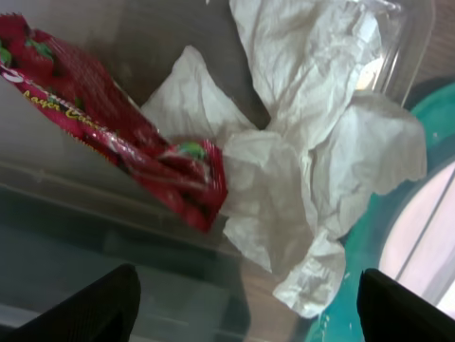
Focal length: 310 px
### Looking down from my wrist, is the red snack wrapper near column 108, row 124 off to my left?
yes

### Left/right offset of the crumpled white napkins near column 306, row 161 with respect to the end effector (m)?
Maybe 0.030 meters to the right.

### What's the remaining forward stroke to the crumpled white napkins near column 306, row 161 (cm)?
7.7 centimeters or so.

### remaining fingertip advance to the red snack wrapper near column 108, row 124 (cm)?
7.7 centimeters more.

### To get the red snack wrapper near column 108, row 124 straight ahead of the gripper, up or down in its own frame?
It's up in the gripper's frame.

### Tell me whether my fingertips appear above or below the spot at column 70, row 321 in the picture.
In the picture, the fingertips are above the spot at column 70, row 321.

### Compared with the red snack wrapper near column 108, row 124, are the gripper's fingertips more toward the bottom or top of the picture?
The gripper's fingertips are nearer the bottom of the picture than the red snack wrapper near column 108, row 124.

